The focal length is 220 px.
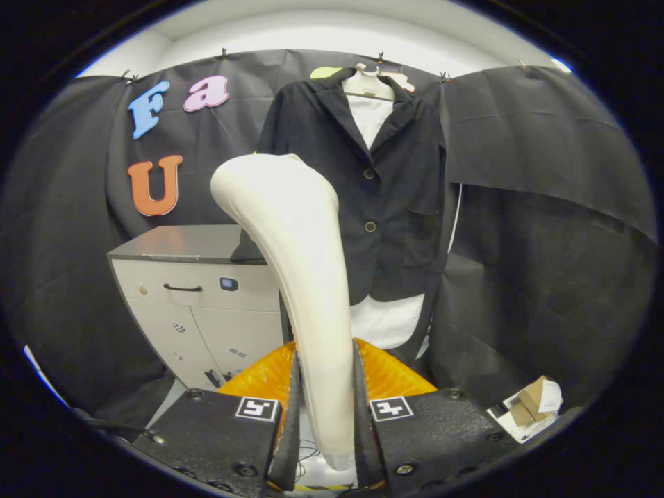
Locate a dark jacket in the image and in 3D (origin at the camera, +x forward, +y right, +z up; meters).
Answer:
(389, 186), at (0.464, 0.127, 0.158)

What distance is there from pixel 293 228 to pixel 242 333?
52.9 centimetres

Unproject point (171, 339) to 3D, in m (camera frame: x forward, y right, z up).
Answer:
(0.490, -0.489, -0.316)

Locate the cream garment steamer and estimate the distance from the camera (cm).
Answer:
(295, 277), 11.8 cm

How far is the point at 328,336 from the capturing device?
0.111 m

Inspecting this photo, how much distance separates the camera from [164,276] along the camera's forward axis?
0.419 meters

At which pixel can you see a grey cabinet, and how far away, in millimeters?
(196, 303), 463 millimeters

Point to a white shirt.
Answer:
[385,321]

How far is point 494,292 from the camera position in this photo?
0.805 m

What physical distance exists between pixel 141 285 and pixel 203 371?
40.3cm

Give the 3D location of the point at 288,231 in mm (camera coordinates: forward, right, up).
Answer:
(120, -24, 11)

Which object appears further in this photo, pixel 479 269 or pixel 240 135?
pixel 479 269

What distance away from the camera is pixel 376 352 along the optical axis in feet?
0.379

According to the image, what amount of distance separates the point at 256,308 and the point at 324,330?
1.440 ft

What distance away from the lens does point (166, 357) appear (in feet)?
1.684

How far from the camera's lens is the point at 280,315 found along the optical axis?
51.7 cm

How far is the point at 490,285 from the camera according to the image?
2.720 feet

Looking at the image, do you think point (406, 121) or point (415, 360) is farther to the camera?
point (415, 360)

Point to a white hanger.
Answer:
[368,85]

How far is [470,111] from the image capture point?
2.167 ft

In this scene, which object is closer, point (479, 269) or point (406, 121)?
point (406, 121)

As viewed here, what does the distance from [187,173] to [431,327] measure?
1.568m
